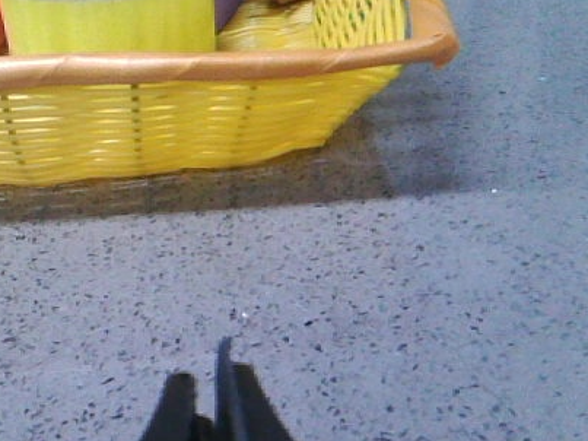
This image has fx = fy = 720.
Q: Was the camera aimed too far right to have the tape centred?
A) no B) yes
A: B
Q: Should a hand pushing the tape toward the gripper rest on its left side, camera's view?
A) no B) yes
A: B
